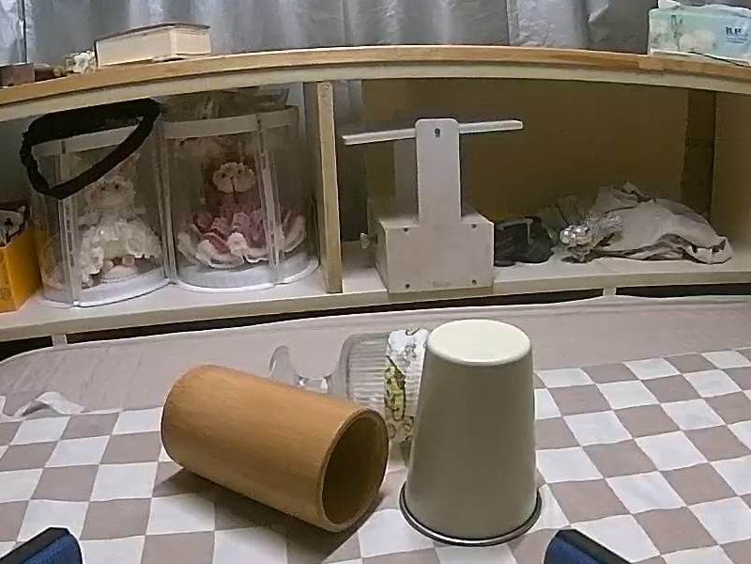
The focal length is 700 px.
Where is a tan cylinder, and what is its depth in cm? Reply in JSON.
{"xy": [306, 455], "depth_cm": 35.5}
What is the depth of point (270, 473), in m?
0.367
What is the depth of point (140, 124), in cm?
81.0
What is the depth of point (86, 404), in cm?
63.5
